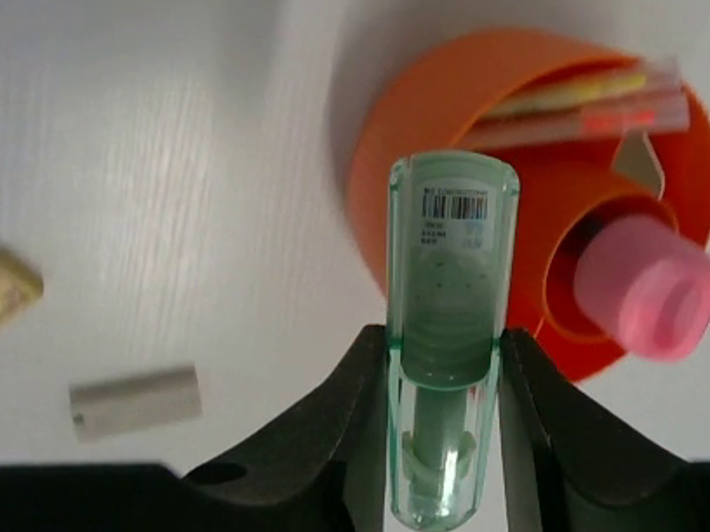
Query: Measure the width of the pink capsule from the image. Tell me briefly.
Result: roughly 4.7 cm
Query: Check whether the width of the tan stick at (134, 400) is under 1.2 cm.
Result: no
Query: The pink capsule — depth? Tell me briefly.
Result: 21.8 cm from the camera.
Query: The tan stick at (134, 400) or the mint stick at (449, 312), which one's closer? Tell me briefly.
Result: Closer: the mint stick
